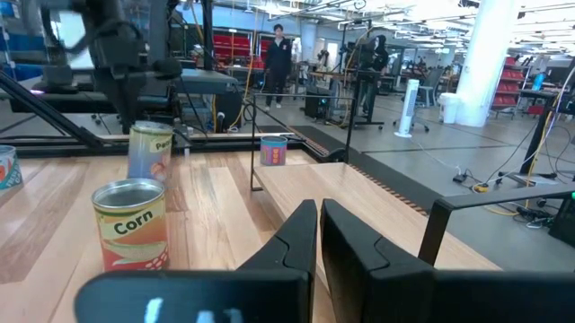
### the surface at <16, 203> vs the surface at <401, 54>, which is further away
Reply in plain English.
The surface at <401, 54>, by depth.

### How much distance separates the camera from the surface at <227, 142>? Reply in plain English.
83.2 cm from the camera.

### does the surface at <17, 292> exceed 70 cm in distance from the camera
nope

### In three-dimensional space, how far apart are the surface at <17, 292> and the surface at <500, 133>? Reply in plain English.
I'd say 500.1 cm.

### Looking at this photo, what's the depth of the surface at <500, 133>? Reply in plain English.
Roughly 406.1 cm.

